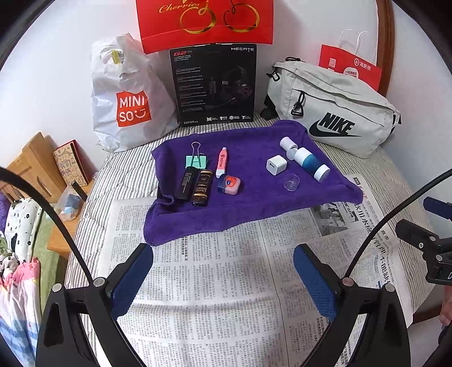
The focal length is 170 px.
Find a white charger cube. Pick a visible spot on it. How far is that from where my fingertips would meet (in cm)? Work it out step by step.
Where the fingertips would meet: pixel (223, 241), depth ≈ 13.1 cm
White charger cube: pixel (276, 165), depth ≈ 30.7 cm
Ahead = object depth - fingertip depth = 30.7 - 13.1 = 17.6 cm
Right of the fingertips ≈ 9.9 cm
Down from the fingertips ≈ -9.2 cm
Distance = √(ahead² + right² + down²) = √(17.6² + 9.9² + (-9.2)²) = 22.2 cm
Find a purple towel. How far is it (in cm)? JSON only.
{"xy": [222, 212], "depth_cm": 24.2}
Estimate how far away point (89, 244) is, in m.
0.245
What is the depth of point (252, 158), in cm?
35.9
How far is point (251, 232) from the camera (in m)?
0.259
